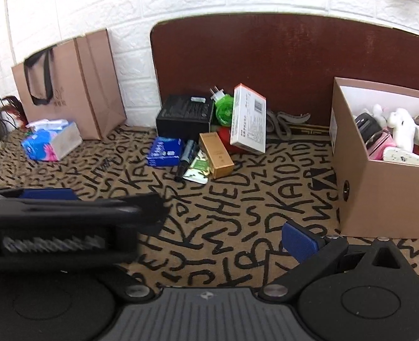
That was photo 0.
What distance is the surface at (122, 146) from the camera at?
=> 481 mm
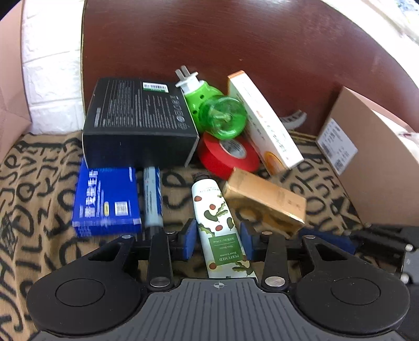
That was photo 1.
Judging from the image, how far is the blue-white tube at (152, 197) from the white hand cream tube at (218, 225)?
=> 63 mm
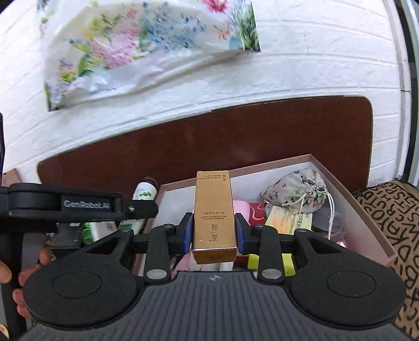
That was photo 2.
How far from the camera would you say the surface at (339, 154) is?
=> 360 mm
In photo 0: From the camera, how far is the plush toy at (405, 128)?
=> 236 mm
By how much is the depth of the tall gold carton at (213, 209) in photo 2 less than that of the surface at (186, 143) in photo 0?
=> 305 mm
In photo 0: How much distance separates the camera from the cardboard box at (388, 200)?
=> 195 mm
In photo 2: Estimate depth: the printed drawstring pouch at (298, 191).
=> 258 mm
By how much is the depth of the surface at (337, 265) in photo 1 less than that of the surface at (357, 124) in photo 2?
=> 271 mm
